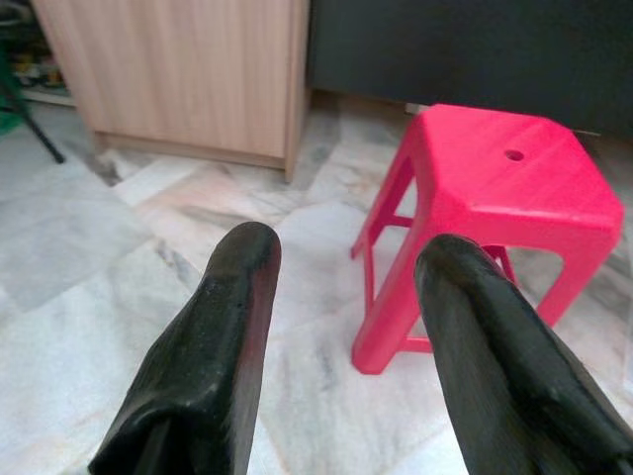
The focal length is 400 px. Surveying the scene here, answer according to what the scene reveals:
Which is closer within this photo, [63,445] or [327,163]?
[63,445]

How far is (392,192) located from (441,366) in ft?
2.276

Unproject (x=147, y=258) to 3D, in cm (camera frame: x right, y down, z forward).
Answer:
(-38.5, 5.1, 91.3)

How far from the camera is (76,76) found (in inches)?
37.71

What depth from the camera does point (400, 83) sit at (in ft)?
3.400

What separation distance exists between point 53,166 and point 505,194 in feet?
3.678

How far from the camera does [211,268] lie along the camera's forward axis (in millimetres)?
81

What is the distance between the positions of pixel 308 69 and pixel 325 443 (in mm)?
865

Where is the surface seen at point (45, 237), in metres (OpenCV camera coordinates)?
(-0.627, 0.004, 0.923)

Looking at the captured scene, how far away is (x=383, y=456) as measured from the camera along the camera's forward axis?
2.248ft

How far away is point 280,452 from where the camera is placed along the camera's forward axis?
67.5 cm

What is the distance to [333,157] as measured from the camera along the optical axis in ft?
4.048

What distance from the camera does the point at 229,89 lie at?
93.6 cm

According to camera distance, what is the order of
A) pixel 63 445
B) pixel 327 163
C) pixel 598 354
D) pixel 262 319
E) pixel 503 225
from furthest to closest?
1. pixel 327 163
2. pixel 598 354
3. pixel 63 445
4. pixel 503 225
5. pixel 262 319

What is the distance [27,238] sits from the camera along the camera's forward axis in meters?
0.917

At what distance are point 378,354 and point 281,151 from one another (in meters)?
0.579

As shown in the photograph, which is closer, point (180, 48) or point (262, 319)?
point (262, 319)

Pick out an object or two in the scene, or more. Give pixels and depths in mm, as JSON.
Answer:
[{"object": "wooden cabinet", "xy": [189, 74], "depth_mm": 920}]
